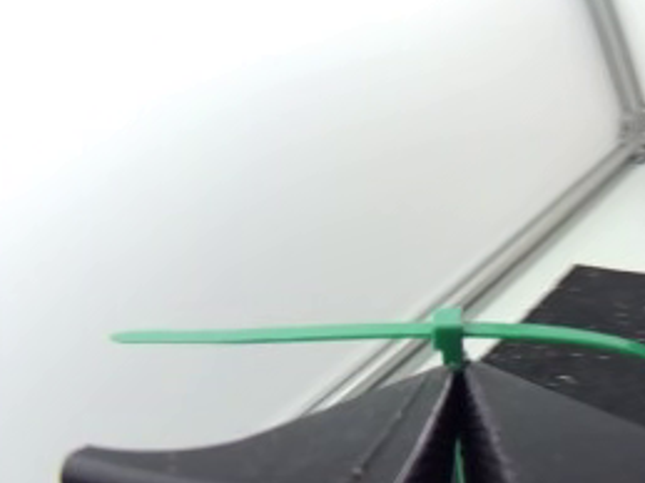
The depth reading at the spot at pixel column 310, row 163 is 62 cm.
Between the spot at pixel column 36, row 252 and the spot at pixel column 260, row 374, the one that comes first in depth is the spot at pixel column 36, row 252.
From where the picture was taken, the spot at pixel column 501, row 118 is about 74 cm away.
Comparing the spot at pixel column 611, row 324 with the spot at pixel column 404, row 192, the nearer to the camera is the spot at pixel column 611, row 324.
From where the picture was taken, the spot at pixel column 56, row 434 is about 51 cm away.
